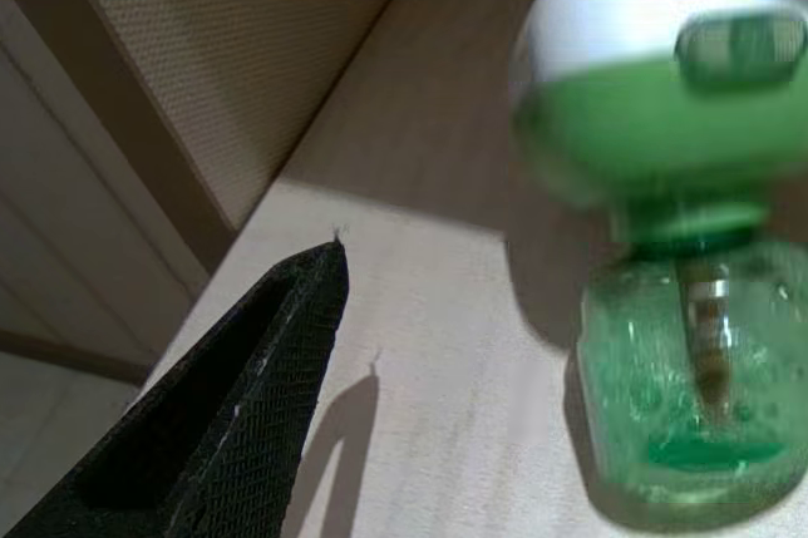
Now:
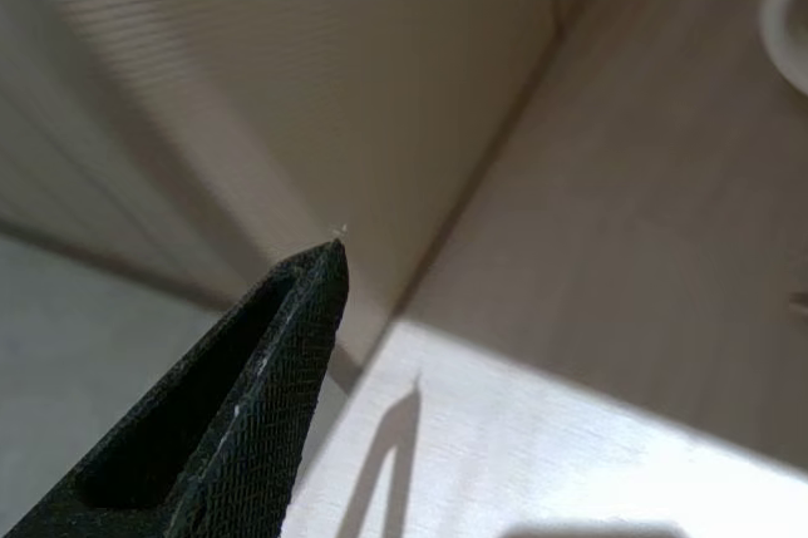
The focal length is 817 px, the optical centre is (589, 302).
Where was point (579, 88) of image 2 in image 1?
out of view
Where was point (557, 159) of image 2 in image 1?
[444, 33]
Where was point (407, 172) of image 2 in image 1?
[278, 17]
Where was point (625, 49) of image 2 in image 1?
out of view
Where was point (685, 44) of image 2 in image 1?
out of view
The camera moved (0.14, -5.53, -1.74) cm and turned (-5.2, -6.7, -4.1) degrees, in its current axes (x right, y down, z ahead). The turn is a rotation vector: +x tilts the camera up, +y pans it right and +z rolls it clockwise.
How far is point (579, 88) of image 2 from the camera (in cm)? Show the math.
In image 1: out of view, so can't triangulate
Estimated depth ≈ 24.9 cm
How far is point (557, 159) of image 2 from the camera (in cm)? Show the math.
In image 1: (444, 33)
Lens distortion: small
Corrected for the turn = (444, 33) rotated by (5.2, 6.7, 4.1) degrees = (560, -55)
Parallax in y = -55 - 159 = -214 px
Pixels from centre = -55 - 302 = -357 px
Depth = (focal length · move down - pixels from centre · move ahead) / parallax = (817 · (-5.53) - (-357) · (-1.74)) / (-214) = (-4518.01 - 621.18) / (-214) = -5139.19 / (-214) = 24.0 cm
